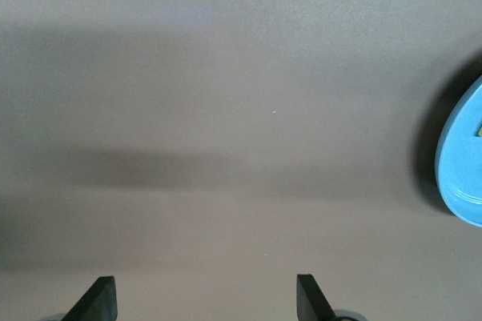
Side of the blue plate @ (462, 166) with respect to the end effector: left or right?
The answer is right.
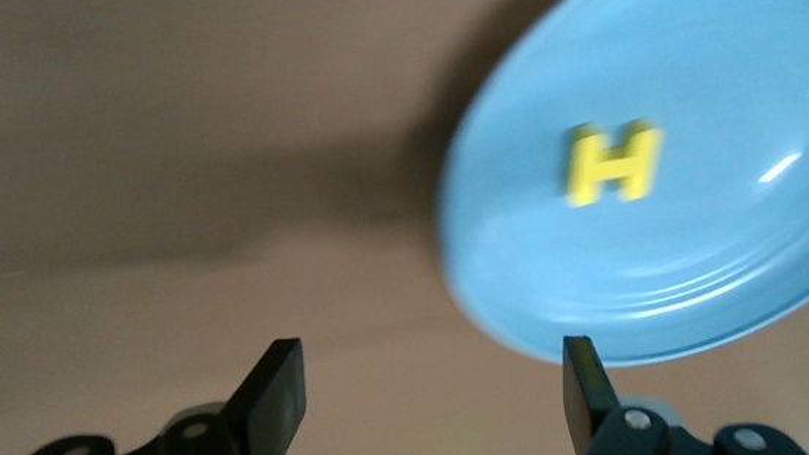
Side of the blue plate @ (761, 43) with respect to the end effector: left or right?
The answer is right.
